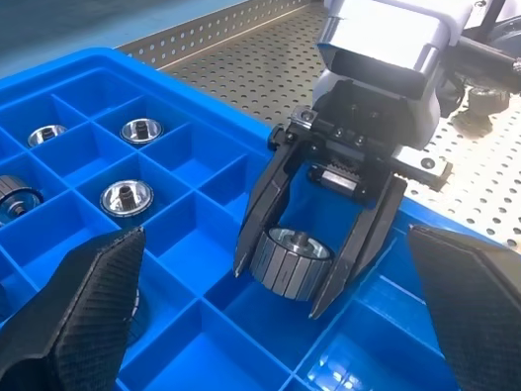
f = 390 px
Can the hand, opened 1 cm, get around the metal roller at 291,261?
No
